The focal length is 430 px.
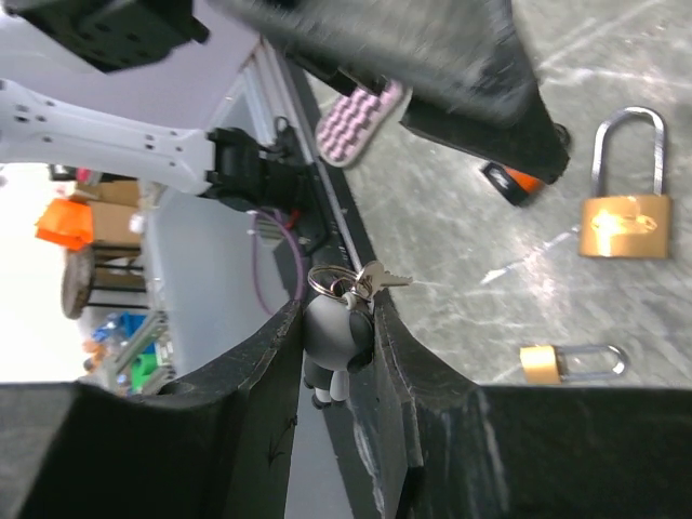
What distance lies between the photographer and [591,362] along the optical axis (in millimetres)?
328

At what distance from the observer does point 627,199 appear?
1.008 feet

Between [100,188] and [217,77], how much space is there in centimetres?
187.6

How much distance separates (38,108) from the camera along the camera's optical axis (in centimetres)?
37.4

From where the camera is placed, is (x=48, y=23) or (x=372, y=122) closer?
(x=48, y=23)

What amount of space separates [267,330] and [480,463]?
0.086 m

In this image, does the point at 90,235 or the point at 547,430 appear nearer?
the point at 547,430

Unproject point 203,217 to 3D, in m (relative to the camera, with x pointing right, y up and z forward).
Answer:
(-0.283, 0.074, 0.802)

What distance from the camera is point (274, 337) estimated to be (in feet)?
0.349

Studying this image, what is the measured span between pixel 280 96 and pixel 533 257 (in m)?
0.469

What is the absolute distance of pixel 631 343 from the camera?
31.1 cm

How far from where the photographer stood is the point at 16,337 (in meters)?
1.988

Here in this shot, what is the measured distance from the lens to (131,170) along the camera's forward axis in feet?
1.437

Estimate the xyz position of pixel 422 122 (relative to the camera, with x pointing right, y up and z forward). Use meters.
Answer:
(0.032, 0.064, 0.201)

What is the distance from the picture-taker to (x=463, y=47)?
3.78 inches

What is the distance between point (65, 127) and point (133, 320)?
6.026 ft

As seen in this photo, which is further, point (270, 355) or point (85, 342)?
point (85, 342)
